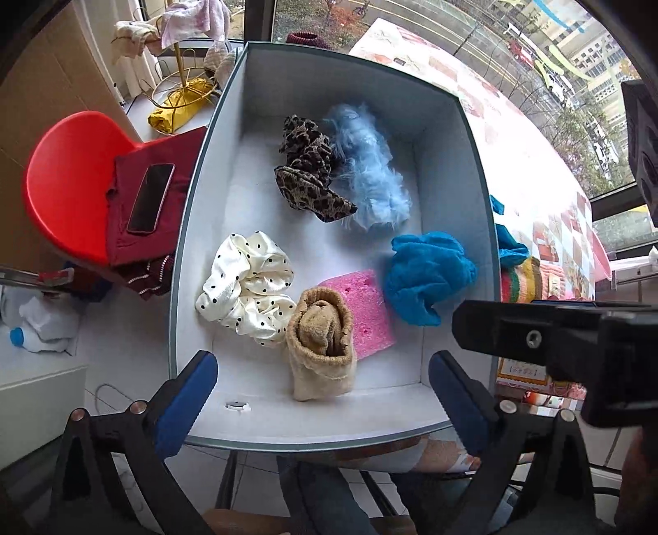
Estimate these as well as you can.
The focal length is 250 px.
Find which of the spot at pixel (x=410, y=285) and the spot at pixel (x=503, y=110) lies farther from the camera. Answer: The spot at pixel (x=503, y=110)
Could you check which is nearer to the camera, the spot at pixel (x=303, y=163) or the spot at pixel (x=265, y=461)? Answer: The spot at pixel (x=303, y=163)
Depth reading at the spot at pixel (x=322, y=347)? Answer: 14.7 cm
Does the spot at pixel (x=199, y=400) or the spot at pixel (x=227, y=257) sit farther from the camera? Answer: The spot at pixel (x=227, y=257)
